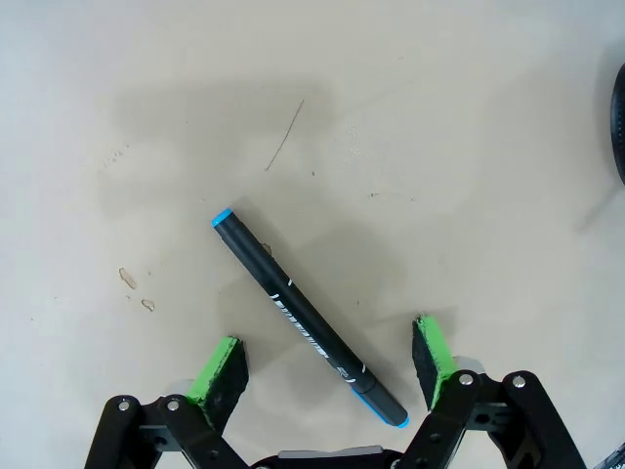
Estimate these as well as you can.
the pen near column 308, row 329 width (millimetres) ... 10
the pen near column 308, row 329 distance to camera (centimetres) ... 13.4
